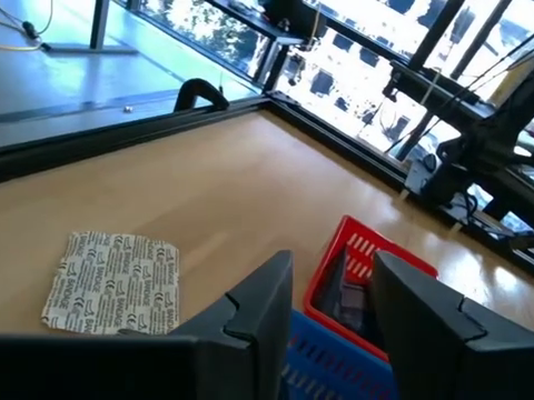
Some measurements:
quick one: in the image, would the blue basket at (333, 371) go down or up to get to the red basket at (355, 237)?
Answer:
up
Which direction, right or left, takes the gripper farther from the red basket at (355, 237)?
Answer:
left
Which side should the gripper move toward to increase its distance from the blue basket at (333, 371)?
Answer:
left
With the red basket at (355, 237) as the destination, does the blue basket at (333, 371) travel closer to the camera or farther from the camera?
Answer:
farther
